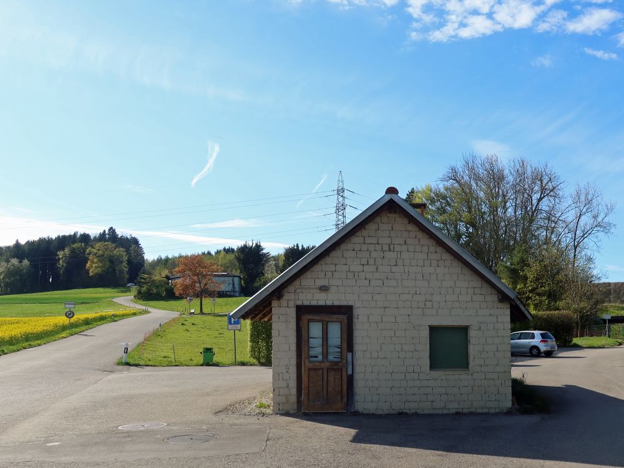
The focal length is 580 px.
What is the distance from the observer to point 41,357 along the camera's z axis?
29422 mm

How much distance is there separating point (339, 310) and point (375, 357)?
4.60 ft

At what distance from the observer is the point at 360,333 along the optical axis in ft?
45.1

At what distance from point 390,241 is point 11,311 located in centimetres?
7812

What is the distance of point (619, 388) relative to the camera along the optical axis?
18.9m

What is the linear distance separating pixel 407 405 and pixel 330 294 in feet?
10.4

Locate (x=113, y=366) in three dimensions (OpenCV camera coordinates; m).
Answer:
(-9.06, 6.04, 26.39)

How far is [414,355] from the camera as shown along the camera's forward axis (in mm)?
13750

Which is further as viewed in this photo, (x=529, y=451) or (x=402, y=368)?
(x=402, y=368)

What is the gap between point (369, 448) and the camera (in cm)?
1050

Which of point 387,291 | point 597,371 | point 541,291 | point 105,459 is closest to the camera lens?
point 105,459

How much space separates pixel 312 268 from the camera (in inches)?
544

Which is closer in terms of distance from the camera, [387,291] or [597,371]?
[387,291]

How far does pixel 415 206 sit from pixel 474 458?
24.4ft

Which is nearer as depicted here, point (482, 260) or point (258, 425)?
point (258, 425)

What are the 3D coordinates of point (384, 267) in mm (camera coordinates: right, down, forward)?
(1760, 808, 14016)

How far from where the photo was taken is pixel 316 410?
1350cm

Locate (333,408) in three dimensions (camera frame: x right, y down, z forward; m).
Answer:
(0.50, 4.08, 13.53)

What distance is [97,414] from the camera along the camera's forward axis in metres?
14.4

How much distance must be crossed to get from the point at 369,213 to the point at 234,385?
8754 mm

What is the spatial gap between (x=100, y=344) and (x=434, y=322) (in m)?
28.2

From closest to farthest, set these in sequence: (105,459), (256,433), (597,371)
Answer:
1. (105,459)
2. (256,433)
3. (597,371)

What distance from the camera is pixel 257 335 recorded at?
1104 inches
